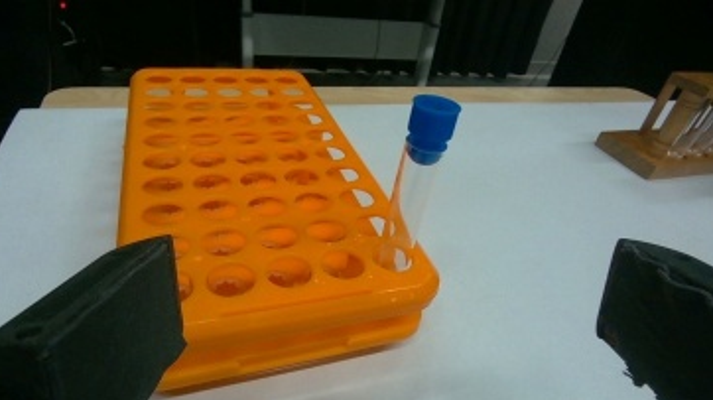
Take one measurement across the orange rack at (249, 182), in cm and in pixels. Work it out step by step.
Physical size ≈ 12.6 cm
Opposite edges: (118, 240), (376, 183)
Apparent size = √((376 − 118)² + (240 − 183)²) = 264 px
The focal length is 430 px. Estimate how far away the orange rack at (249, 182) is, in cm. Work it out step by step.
Depth = focal length × physical size ÷ apparent size = 430 × 12.6 ÷ 264 = 20.5 cm
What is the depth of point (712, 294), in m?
0.065
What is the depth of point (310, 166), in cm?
23.3
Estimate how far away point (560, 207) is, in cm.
32.7
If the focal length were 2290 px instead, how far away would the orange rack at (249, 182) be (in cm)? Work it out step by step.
Depth = focal length × physical size ÷ apparent size = 2290 × 12.6 ÷ 264 = 109.3 cm
